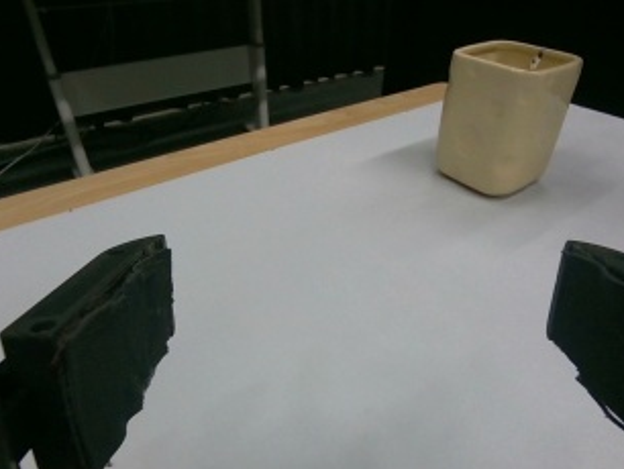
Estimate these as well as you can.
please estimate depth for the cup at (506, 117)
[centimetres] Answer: 34.4 centimetres or so.
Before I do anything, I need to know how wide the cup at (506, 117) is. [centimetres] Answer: Just about 9.8 centimetres.
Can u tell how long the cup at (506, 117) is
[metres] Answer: Maybe 0.139 metres.
